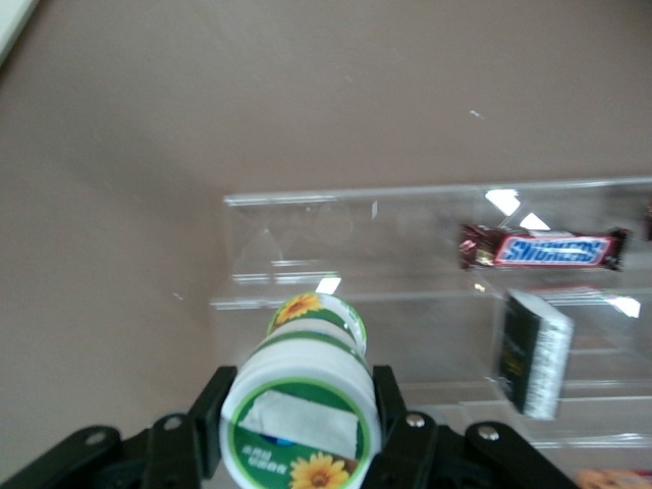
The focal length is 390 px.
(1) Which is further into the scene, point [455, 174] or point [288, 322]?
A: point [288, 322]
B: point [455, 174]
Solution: B
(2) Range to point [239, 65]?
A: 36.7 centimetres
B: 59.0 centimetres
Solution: A
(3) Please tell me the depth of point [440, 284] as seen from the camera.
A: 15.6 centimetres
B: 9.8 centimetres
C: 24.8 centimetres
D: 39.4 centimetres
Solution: D
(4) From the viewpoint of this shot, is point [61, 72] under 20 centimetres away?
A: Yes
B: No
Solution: B
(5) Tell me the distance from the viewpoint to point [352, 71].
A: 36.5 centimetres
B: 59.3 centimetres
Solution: A
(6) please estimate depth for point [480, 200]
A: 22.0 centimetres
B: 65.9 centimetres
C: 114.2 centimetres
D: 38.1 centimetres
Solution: D
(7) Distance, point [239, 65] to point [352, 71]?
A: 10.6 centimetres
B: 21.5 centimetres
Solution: A
